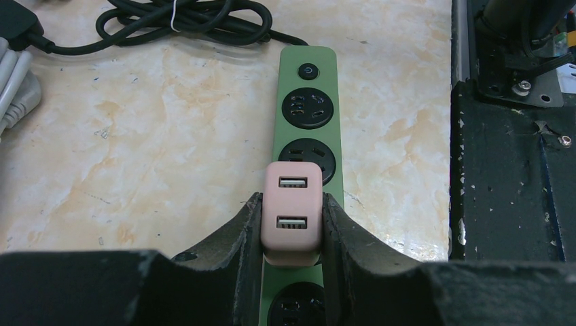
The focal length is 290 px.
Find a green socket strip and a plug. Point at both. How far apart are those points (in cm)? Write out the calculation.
Green socket strip: pixel (299, 76), depth ≈ 22.4 cm
Plug: pixel (291, 232), depth ≈ 11.7 cm
Gap across the image ≈ 9.4 cm
Depth gap = 22.4 - 11.7 = 10.7 cm
Distance = √(gap across the image² + depth gap²) = √(9.4² + 10.7²) = 14.2 cm
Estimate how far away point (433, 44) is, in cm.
29.1
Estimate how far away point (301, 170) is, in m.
0.131
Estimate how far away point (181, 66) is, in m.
0.265
